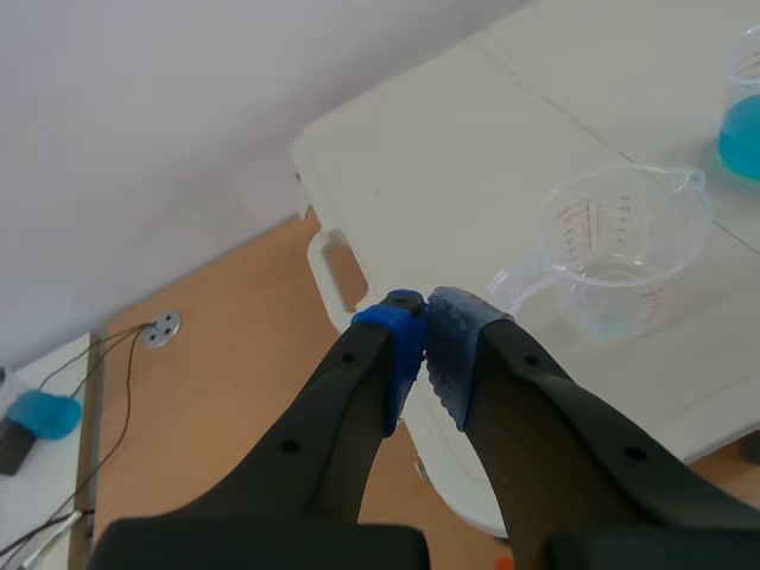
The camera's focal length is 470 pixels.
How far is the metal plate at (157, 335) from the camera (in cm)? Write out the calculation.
True span ≈ 7.4 cm
Opposite edges: (146, 344), (178, 312)
Span in the image = √((178 - 146)² + (344 - 312)²) = 45 px
Distance from the camera = focal length · true span / span in the image = 470 · 7.4 / 45 = 77.3 cm
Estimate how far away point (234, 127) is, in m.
0.72
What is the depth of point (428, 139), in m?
0.51
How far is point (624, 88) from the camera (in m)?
0.46
